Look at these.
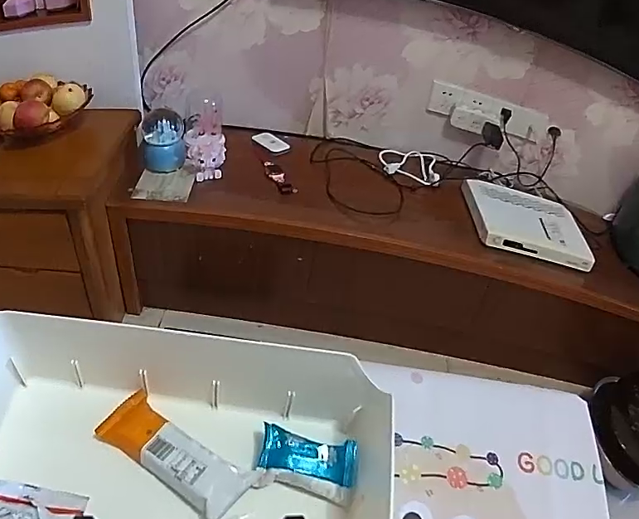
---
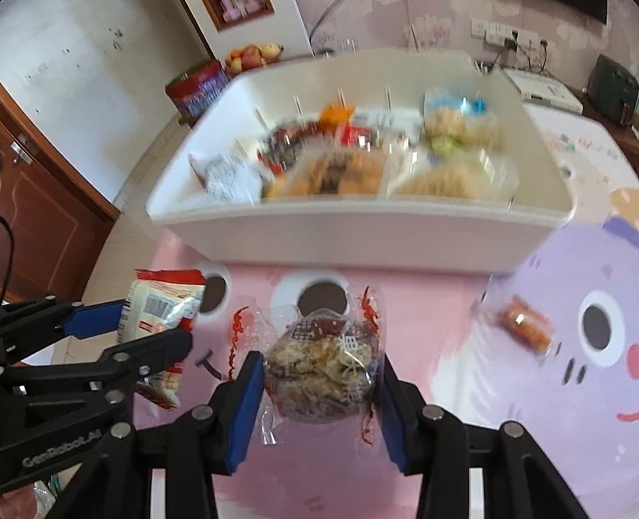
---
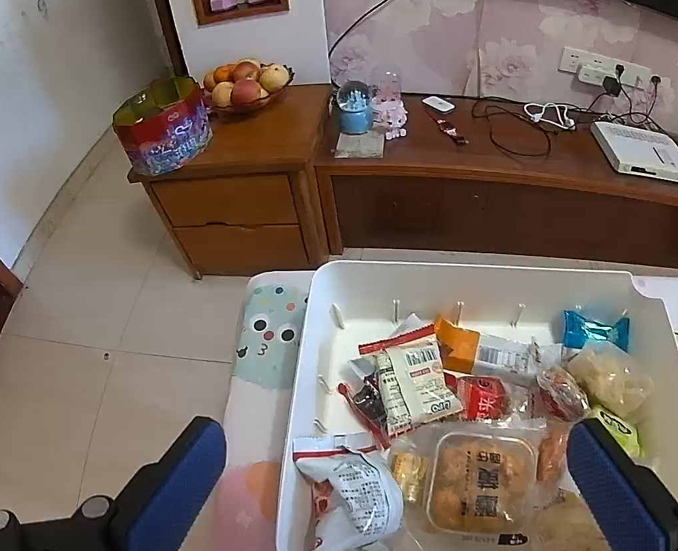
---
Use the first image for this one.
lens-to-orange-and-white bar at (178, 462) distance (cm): 33
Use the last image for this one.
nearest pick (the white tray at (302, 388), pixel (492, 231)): white tray at (302, 388)
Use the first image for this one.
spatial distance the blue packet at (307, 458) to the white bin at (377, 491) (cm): 7
